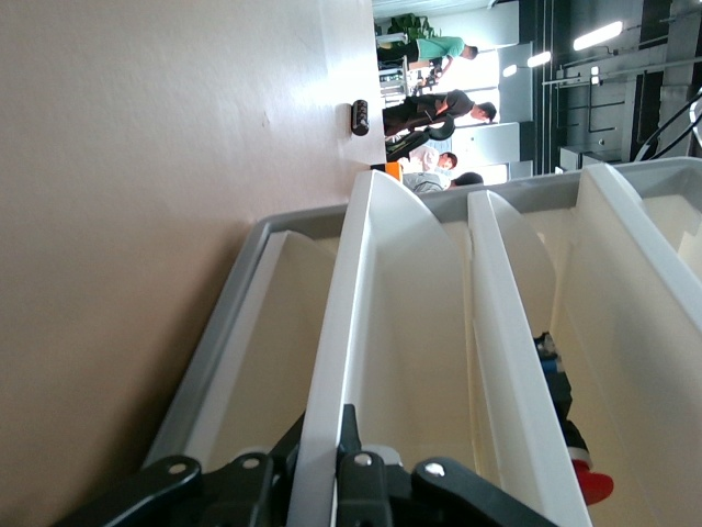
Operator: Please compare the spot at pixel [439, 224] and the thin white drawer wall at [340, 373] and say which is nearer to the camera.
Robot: the thin white drawer wall at [340, 373]
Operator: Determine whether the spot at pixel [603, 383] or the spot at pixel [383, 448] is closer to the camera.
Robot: the spot at pixel [383, 448]
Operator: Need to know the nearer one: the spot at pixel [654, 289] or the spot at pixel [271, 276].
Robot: the spot at pixel [654, 289]
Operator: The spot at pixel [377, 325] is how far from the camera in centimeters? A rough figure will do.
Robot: 25 cm
